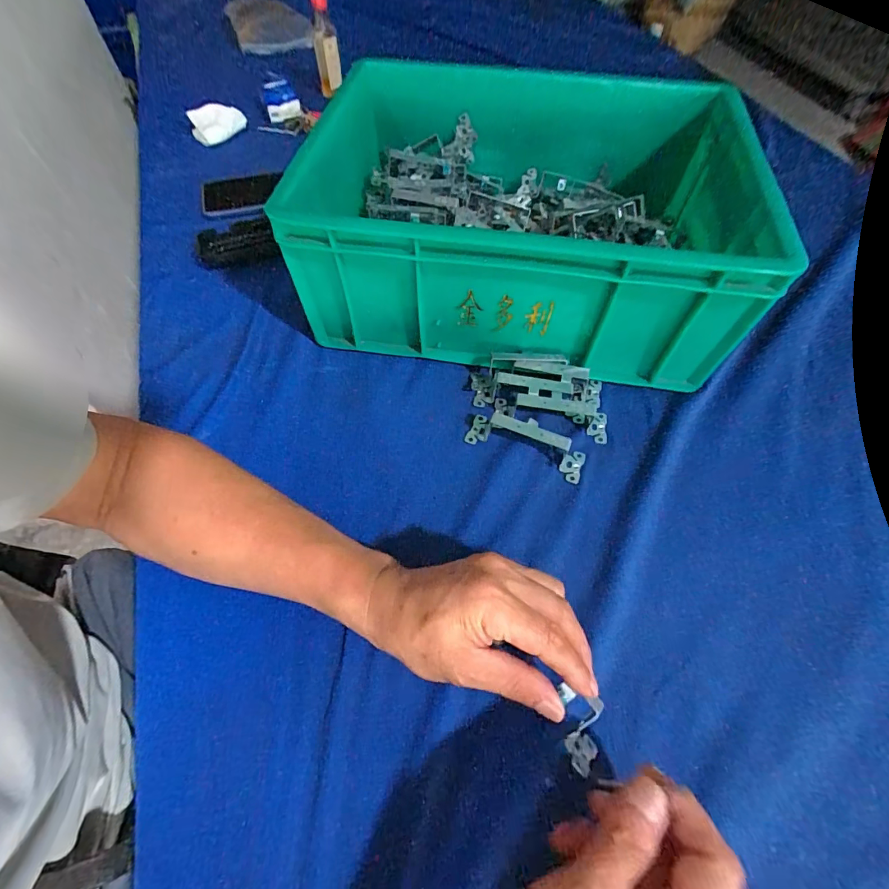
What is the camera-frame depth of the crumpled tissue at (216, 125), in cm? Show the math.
Opposite edges: (192, 135), (245, 116)
True size across the line of sight ≈ 8.5 cm
Size in pixels = sqrt((245 - 192)^2 + (135 - 116)^2) = 56 px
Focal length ≈ 430 px
Distance = focal length * true size / size in pixels = 430 * 8.5 / 56 = 65.3 cm
